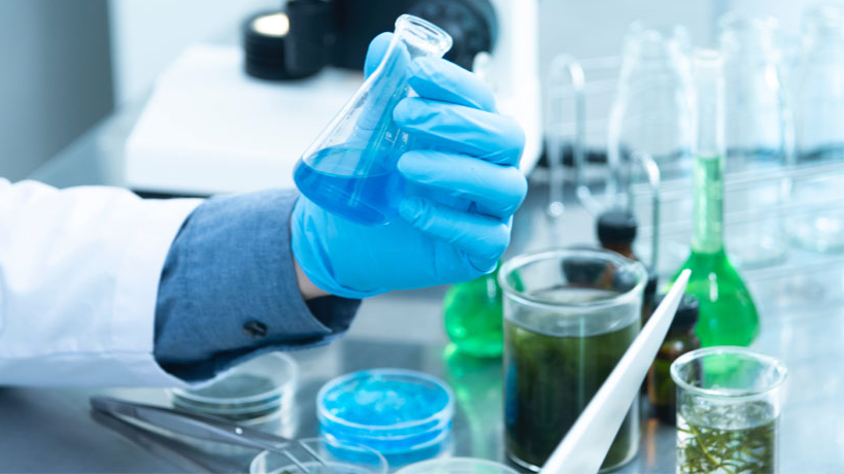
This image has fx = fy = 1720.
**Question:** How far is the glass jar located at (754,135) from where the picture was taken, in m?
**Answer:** 1.252

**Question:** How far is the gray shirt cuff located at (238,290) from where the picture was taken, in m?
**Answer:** 0.997

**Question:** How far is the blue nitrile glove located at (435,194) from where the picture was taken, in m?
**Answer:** 0.873

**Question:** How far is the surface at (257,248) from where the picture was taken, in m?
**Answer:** 0.999

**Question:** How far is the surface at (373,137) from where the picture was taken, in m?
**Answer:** 0.842

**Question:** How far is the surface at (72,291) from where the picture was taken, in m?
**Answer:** 1.022

